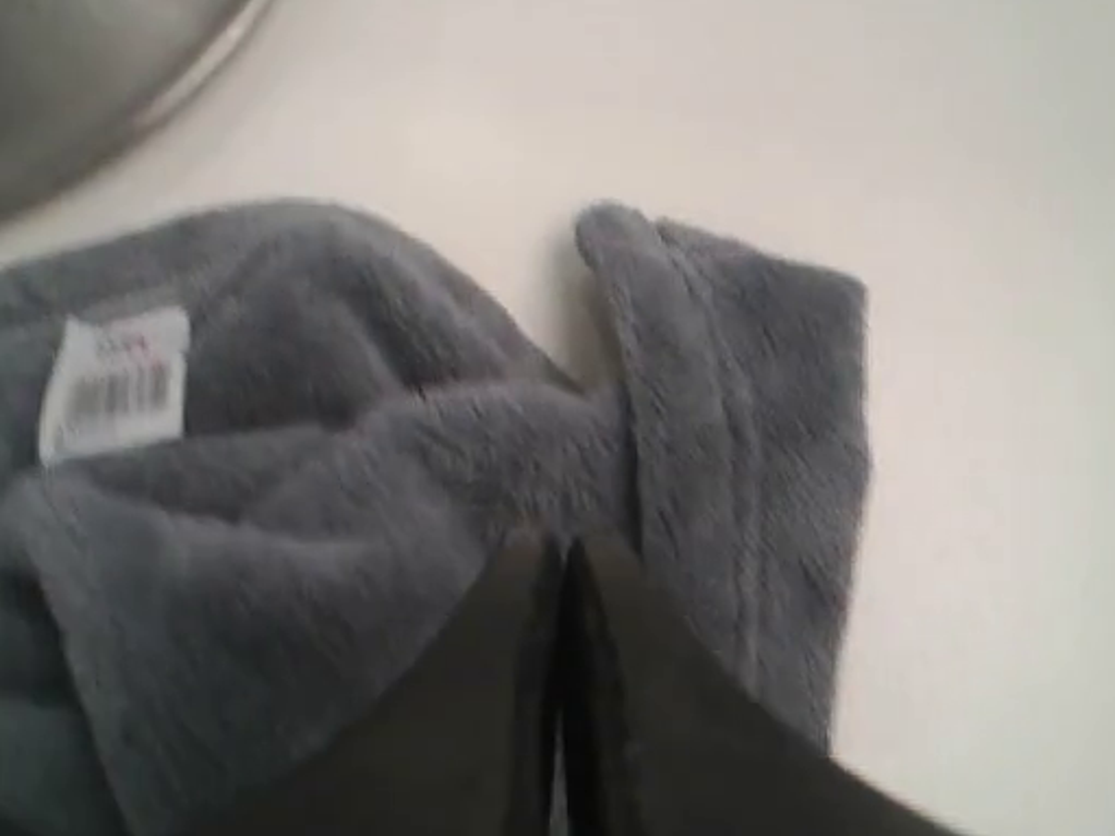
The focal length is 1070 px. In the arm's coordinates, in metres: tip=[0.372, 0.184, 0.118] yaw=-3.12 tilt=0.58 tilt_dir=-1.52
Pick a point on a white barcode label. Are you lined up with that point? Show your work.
White barcode label: at (121, 385)
Spot straight below the gripper: (553, 633)
Error right in the picture: about -0.098 m
Error up in the picture: about 0.054 m
Picture right, in the arm's axes = (cos(yaw), sin(yaw)) = (cos(-3.12), sin(-3.12)) = (-1.000, -0.022)
Picture up, in the arm's axes = (-sin(yaw), cos(yaw)) = (0.022, -1.000)
Move = error right * picture right + error up * picture up = -0.098 * (-1.000, -0.022) + 0.054 * (0.022, -1.000) = (0.099, -0.052) m
Goal = tip + move = (0.372, 0.184) + (0.099, -0.052) = (0.471, 0.132) m
Length of the move = sqrt(0.099^2 + (-0.052)^2) = 0.112 m
Lined up (within 0.02 m)? 0.112 >= 0.02, so no
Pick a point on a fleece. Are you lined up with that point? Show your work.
Fleece: at (334, 474)
Spot straight below the gripper: (553, 633)
Error right in the picture: about -0.045 m
Error up in the picture: about 0.032 m
Picture right, in the arm's axes = (cos(yaw), sin(yaw)) = (cos(-3.12), sin(-3.12)) = (-1.000, -0.022)
Picture up, in the arm's axes = (-sin(yaw), cos(yaw)) = (0.022, -1.000)
Move = error right * picture right + error up * picture up = -0.045 * (-1.000, -0.022) + 0.032 * (0.022, -1.000) = (0.046, -0.031) m
Goal = tip + move = (0.372, 0.184) + (0.046, -0.031) = (0.418, 0.153) m
Length of the move = sqrt(0.046^2 + (-0.031)^2) = 0.055 m
Lined up (within 0.02 m)? 0.055 >= 0.02, so no
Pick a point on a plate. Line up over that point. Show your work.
Plate: at (5, 36)
Spot straight below the gripper: (553, 633)
Error right in the picture: about -0.148 m
Error up in the picture: about 0.153 m
Picture right, in the arm's axes = (cos(yaw), sin(yaw)) = (cos(-3.12), sin(-3.12)) = (-1.000, -0.022)
Picture up, in the arm's axes = (-sin(yaw), cos(yaw)) = (0.022, -1.000)
Move = error right * picture right + error up * picture up = -0.148 * (-1.000, -0.022) + 0.153 * (0.022, -1.000) = (0.151, -0.150) m
Goal = tip + move = (0.372, 0.184) + (0.151, -0.150) = (0.523, 0.034) m
Length of the move = sqrt(0.151^2 + (-0.150)^2) = 0.213 m
Lined up before moving (within 0.02 m)? 0.213 >= 0.02, so no
